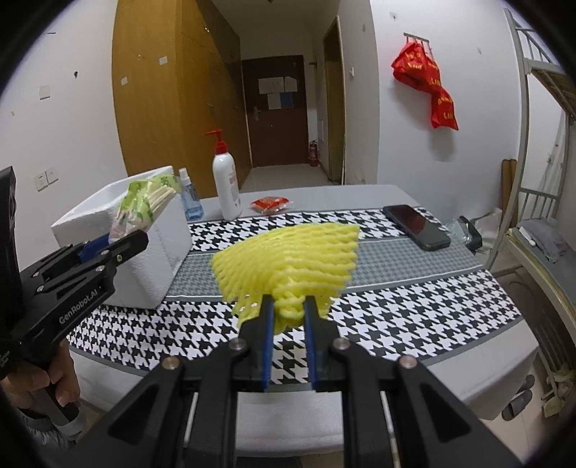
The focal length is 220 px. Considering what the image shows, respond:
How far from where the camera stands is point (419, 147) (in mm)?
1189

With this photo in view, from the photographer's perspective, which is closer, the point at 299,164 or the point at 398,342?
the point at 398,342

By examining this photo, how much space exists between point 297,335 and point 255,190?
275.4 cm

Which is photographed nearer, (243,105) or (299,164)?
(243,105)

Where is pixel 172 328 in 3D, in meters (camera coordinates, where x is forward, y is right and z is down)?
(0.244, -0.151, 0.108)

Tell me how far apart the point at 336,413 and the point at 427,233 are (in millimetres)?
348

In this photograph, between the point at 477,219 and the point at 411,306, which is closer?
the point at 411,306

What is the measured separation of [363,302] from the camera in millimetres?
263

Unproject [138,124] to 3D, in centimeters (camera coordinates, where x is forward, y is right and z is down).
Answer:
(114.0, -109.0, -87.5)

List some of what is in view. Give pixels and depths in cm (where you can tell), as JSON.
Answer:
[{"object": "dark phone", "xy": [415, 227], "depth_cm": 38.1}, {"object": "yellow foam net sleeve", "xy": [288, 259]}, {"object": "smooth white pump bottle", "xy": [224, 180], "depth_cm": 42.8}, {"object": "desk", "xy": [396, 201]}, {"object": "small clear spray bottle", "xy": [188, 197]}, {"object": "red packet", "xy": [272, 204], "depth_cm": 47.6}]

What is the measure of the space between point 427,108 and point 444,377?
1.55 meters

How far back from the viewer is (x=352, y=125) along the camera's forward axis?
1652 mm

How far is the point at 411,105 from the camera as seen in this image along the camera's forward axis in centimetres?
103.4

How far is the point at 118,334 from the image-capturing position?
0.744ft

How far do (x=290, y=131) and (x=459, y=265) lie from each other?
3807 mm

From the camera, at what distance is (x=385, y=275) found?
11.77 inches

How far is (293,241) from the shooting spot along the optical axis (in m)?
0.13

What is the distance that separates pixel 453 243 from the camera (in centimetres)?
34.5
